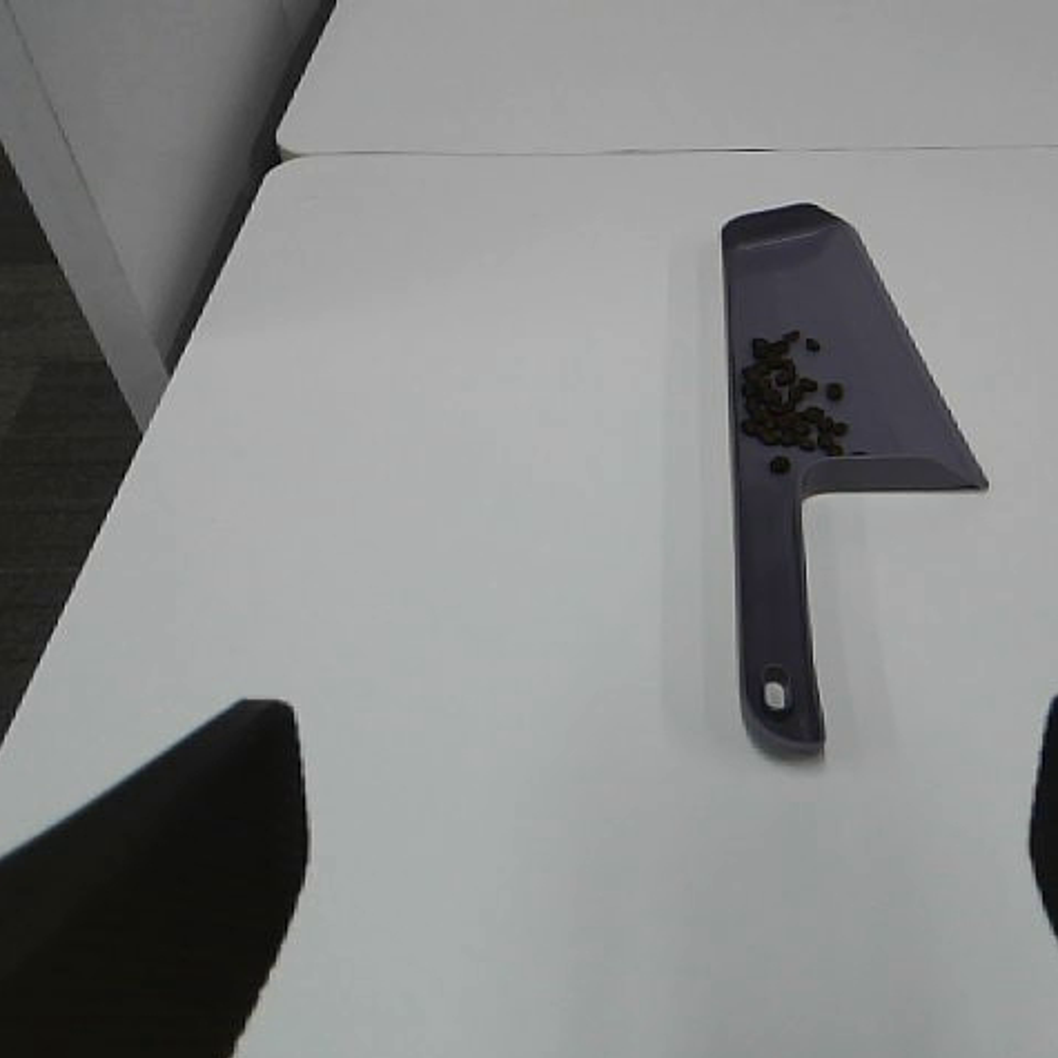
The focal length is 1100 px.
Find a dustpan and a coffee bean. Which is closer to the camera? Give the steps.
Dustpan: pixel (843, 290), depth: about 59.8 cm
Coffee bean: pixel (787, 397), depth: about 54.3 cm
Depths: 54.3 < 59.8
Closer to the camera: coffee bean
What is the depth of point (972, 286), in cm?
60.1
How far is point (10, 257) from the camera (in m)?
1.821
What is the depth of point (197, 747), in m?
0.102
